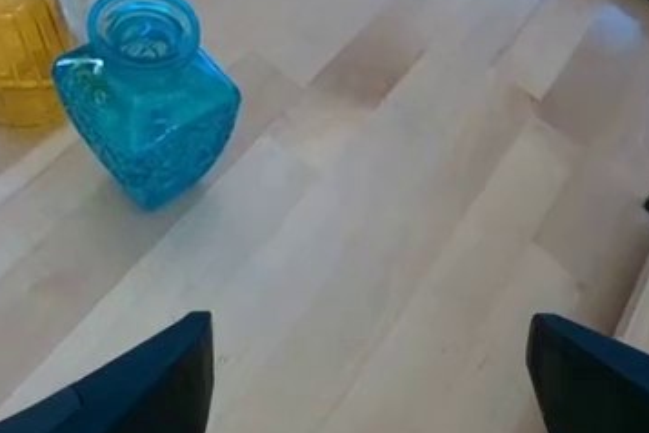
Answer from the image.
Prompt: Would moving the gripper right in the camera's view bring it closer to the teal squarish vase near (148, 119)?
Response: No

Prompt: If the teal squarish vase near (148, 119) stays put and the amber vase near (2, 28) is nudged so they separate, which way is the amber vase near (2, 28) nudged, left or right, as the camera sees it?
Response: Left

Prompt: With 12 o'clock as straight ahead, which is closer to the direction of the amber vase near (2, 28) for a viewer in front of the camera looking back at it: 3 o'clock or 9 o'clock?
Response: 3 o'clock

